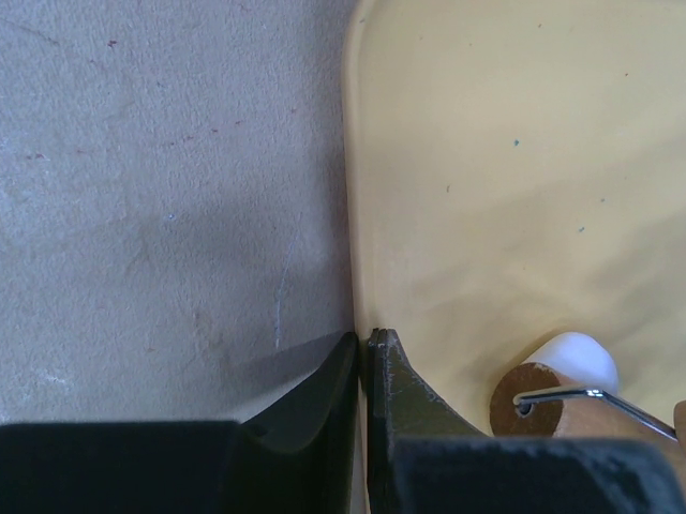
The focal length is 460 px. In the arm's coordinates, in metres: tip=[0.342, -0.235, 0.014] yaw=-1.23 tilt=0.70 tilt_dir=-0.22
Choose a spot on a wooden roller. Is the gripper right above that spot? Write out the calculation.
Wooden roller: at (583, 417)
Where the gripper would land: (367, 332)
Error right in the picture ~ 0.067 m
Error up in the picture ~ -0.030 m
Picture right, in the arm's axes = (cos(yaw), sin(yaw)) = (cos(-1.23), sin(-1.23)) = (0.334, -0.942)
Picture up, in the arm's axes = (-sin(yaw), cos(yaw)) = (0.942, 0.334)
Move = error right * picture right + error up * picture up = 0.067 * (0.334, -0.942) + (-0.030) * (0.942, 0.334) = (-0.006, -0.073) m
Goal = tip + move = (0.342, -0.235) + (-0.006, -0.073) = (0.336, -0.308) m
Distance to move = sqrt((-0.006)**2 + (-0.073)**2) = 0.073 m
Lined up (within 0.02 m)? 0.073 >= 0.02, so no
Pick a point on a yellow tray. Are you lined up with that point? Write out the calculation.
Yellow tray: at (573, 129)
Where the gripper would land: (367, 332)
Error right in the picture ~ 0.079 m
Error up in the picture ~ 0.067 m
Picture right, in the arm's axes = (cos(yaw), sin(yaw)) = (cos(-1.23), sin(-1.23)) = (0.334, -0.942)
Picture up, in the arm's axes = (-sin(yaw), cos(yaw)) = (0.942, 0.334)
Move = error right * picture right + error up * picture up = 0.079 * (0.334, -0.942) + 0.067 * (0.942, 0.334) = (0.090, -0.052) m
Goal = tip + move = (0.342, -0.235) + (0.090, -0.052) = (0.432, -0.287) m
Distance to move = sqrt(0.090**2 + (-0.052)**2) = 0.104 m
Lined up (within 0.02 m)? 0.104 >= 0.02, so no
